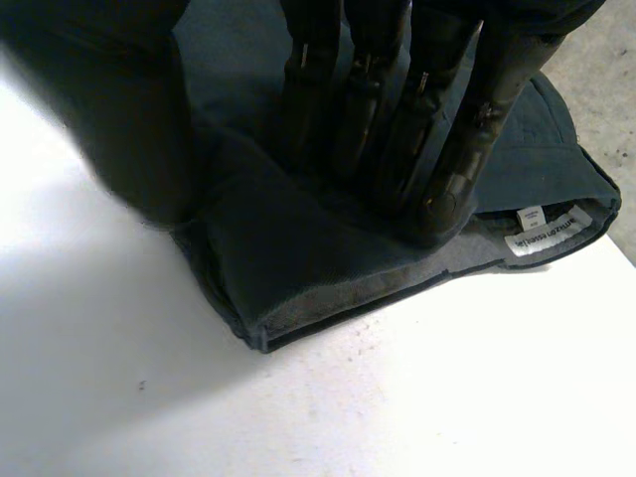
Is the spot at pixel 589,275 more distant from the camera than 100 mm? Yep
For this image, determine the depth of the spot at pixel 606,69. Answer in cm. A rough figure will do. ~53 cm
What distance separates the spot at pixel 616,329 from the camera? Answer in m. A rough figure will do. ~0.32 m
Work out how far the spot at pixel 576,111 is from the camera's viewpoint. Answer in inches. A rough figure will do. ~22 in
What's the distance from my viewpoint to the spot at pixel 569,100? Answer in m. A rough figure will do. ~0.56 m
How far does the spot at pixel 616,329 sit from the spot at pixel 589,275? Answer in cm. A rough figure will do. ~6 cm
